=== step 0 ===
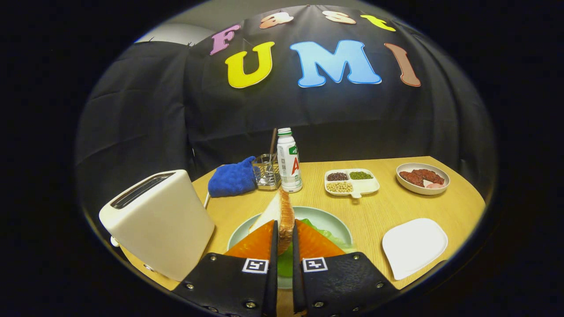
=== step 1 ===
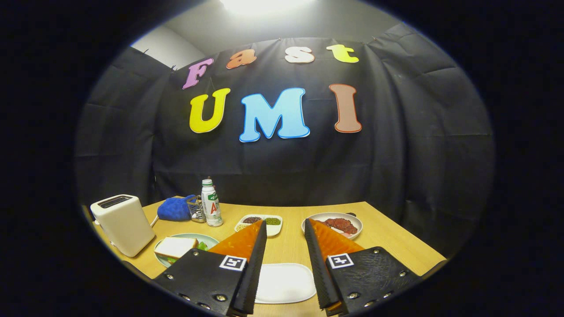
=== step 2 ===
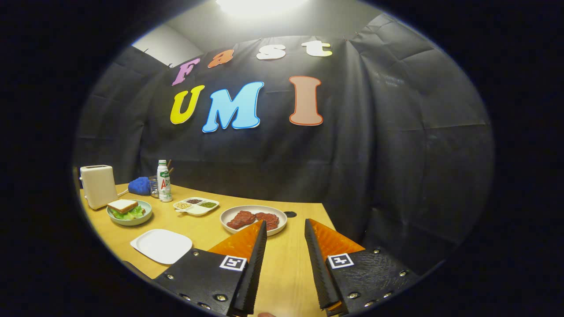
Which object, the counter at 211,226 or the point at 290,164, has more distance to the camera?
the point at 290,164
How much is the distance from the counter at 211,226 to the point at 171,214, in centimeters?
18.2 centimeters
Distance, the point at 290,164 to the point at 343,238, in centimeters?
54.9 centimeters
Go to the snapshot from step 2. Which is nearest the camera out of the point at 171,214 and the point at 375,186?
the point at 171,214
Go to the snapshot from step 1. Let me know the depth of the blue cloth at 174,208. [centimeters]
41.9 centimeters
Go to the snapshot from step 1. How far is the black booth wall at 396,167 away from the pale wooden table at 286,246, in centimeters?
63.8 centimeters
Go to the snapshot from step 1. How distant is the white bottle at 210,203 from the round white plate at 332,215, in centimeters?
45.1 centimeters
